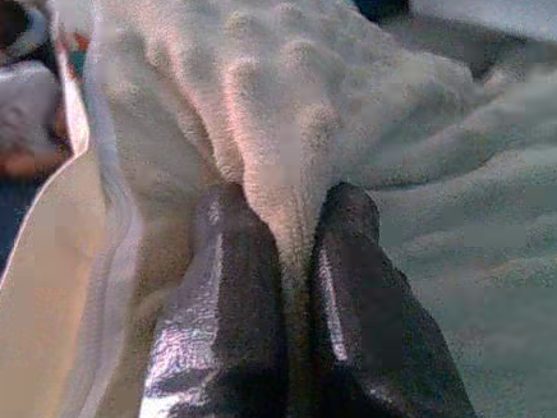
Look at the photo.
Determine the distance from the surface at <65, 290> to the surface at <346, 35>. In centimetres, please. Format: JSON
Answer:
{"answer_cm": 9.7}
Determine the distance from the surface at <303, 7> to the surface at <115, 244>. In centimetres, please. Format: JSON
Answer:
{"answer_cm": 7.8}
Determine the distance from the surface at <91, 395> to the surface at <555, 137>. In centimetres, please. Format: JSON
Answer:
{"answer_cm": 12.7}
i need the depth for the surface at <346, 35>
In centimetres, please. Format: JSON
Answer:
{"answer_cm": 14.2}
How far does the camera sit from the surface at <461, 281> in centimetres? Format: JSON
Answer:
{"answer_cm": 10.6}
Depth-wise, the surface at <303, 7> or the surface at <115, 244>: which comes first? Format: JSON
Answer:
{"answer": "surface at <115, 244>"}
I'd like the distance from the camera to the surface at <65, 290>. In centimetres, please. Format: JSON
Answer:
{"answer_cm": 10.7}
